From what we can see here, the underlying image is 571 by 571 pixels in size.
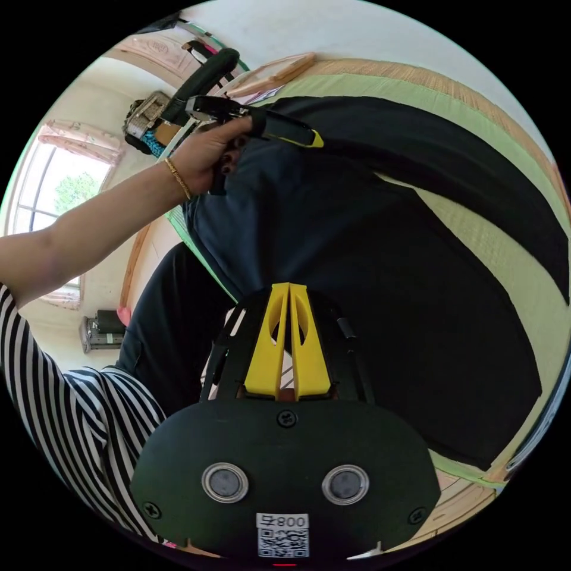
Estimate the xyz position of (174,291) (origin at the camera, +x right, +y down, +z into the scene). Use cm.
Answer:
(-21.0, 0.0, 27.2)

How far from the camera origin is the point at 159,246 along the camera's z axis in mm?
1483

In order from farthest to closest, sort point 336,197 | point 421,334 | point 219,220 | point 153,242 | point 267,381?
point 153,242 → point 219,220 → point 336,197 → point 421,334 → point 267,381

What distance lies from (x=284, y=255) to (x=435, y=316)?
186 mm

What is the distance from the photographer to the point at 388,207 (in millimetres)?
157

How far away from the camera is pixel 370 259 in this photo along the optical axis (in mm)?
162

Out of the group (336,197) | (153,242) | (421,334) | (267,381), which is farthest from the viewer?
(153,242)

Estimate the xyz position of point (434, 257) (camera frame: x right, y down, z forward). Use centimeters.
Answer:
(15.3, -3.5, 13.2)

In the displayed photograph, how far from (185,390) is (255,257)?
26.3 cm

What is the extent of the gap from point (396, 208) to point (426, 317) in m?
0.124

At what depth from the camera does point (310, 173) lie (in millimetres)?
198

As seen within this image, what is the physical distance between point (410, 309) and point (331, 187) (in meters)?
0.170

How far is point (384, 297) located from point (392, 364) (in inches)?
2.73

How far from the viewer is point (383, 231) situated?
158mm

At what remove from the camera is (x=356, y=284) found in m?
0.167

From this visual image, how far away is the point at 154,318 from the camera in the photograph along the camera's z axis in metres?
0.243

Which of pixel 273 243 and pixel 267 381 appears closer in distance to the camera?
pixel 267 381

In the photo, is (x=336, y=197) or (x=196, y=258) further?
(x=196, y=258)

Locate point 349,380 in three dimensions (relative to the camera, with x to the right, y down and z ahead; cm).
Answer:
(2.6, 3.7, 6.1)

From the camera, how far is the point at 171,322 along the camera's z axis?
0.253 m

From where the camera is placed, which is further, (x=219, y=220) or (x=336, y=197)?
(x=219, y=220)

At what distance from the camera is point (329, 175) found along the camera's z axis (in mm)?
187
